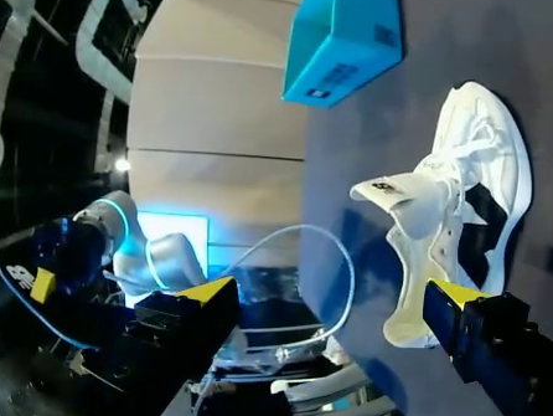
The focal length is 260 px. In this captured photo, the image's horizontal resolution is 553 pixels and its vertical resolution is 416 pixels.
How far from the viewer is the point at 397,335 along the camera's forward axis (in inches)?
8.35

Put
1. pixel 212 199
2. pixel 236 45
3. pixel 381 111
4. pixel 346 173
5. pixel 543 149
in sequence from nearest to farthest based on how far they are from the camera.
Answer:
1. pixel 543 149
2. pixel 381 111
3. pixel 346 173
4. pixel 236 45
5. pixel 212 199

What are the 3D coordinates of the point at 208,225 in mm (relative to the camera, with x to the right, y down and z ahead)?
(-524, 137, 1969)

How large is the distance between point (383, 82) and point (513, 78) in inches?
11.41

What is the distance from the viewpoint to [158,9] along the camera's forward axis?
1.525 metres

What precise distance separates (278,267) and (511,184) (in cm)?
218.2

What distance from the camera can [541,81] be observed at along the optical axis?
13.1cm

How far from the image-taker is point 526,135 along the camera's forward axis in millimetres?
163

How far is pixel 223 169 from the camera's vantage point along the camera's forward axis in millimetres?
1905

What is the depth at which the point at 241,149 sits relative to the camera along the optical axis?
1.877 meters

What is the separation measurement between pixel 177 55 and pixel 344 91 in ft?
4.952

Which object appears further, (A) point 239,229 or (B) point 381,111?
(A) point 239,229

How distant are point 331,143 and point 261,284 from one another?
5.845 ft

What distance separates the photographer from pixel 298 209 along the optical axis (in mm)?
2095

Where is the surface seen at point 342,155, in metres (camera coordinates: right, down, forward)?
(0.161, -0.128, 0.617)

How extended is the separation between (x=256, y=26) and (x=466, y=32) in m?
1.891

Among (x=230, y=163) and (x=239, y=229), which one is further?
(x=239, y=229)

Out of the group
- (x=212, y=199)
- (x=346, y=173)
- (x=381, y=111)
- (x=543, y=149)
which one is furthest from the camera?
(x=212, y=199)

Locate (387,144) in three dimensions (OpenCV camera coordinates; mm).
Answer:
(197, -114, 428)

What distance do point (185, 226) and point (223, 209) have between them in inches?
13.01

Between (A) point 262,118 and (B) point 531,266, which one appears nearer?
(B) point 531,266

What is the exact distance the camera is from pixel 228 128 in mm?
1806

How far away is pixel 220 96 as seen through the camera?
170.7 centimetres
